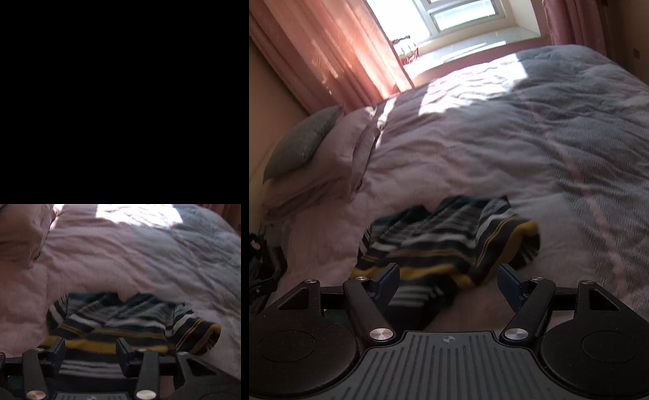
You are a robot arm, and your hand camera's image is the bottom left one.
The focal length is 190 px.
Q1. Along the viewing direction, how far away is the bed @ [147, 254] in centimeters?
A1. 80.0 centimetres

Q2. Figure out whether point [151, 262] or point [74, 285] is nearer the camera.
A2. point [74, 285]

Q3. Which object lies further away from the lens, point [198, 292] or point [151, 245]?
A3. point [151, 245]

